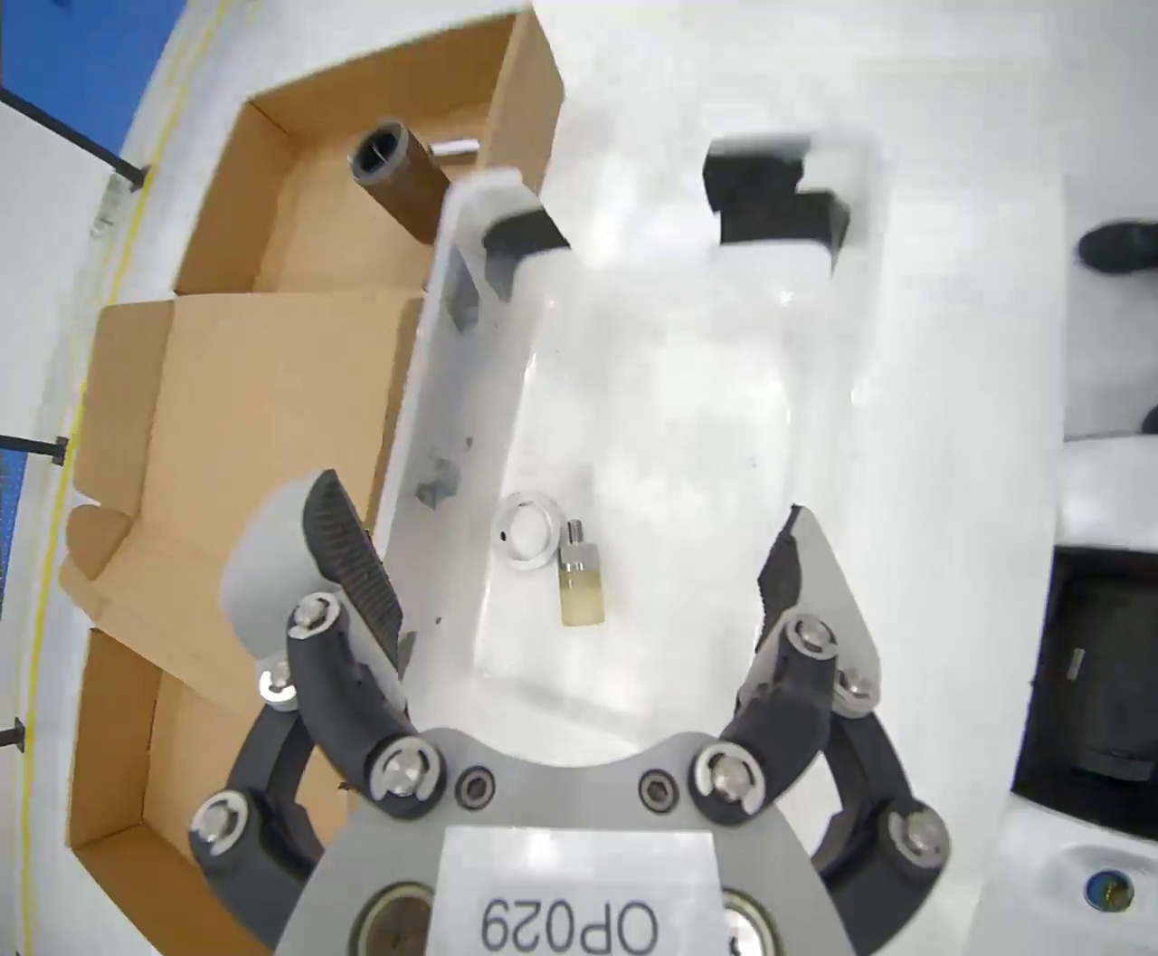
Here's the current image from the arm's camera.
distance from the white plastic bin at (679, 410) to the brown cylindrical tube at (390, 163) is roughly 0.26 m
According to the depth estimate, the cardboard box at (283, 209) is 0.43 m from the camera.
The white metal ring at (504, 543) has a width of 0.05 m.
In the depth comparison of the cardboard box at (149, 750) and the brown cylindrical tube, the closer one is the brown cylindrical tube.
